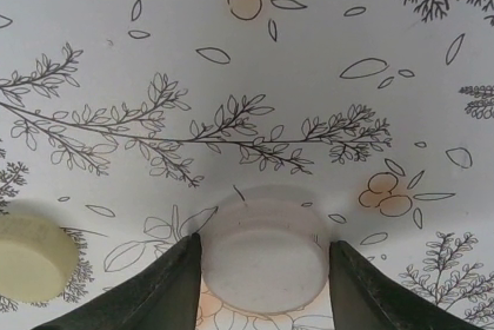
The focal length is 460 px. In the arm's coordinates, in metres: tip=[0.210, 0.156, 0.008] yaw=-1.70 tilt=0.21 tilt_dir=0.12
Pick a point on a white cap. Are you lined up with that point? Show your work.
White cap: at (262, 263)
Spot straight below the gripper: (263, 247)
Gap right in the picture ~ 0.000 m
Gap up in the picture ~ 0.004 m
Picture right, in the arm's axes = (cos(yaw), sin(yaw)) = (cos(-1.70), sin(-1.70)) = (-0.129, -0.992)
Picture up, in the arm's axes = (-sin(yaw), cos(yaw)) = (0.992, -0.129)
Move = gap right * picture right + gap up * picture up = 0.000 * (-0.129, -0.992) + 0.004 * (0.992, -0.129) = (0.004, -0.001) m
Target = tip + move = (0.210, 0.156) + (0.004, -0.001) = (0.214, 0.155) m
Length of the move = sqrt(0.004**2 + (-0.001)**2) = 0.004 m
Lined up (within 0.02 m)? 0.004 < 0.02, so yes
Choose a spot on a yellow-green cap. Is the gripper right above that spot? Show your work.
Yellow-green cap: at (24, 256)
Spot straight below the gripper: (263, 247)
Gap right in the picture ~ -0.072 m
Gap up in the picture ~ 0.005 m
Picture right, in the arm's axes = (cos(yaw), sin(yaw)) = (cos(-1.70), sin(-1.70)) = (-0.129, -0.992)
Picture up, in the arm's axes = (-sin(yaw), cos(yaw)) = (0.992, -0.129)
Move = gap right * picture right + gap up * picture up = -0.072 * (-0.129, -0.992) + 0.005 * (0.992, -0.129) = (0.014, 0.071) m
Target = tip + move = (0.210, 0.156) + (0.014, 0.071) = (0.224, 0.227) m
Length of the move = sqrt(0.014**2 + 0.071**2) = 0.072 m
Lined up (within 0.02 m)? 0.072 >= 0.02, so no
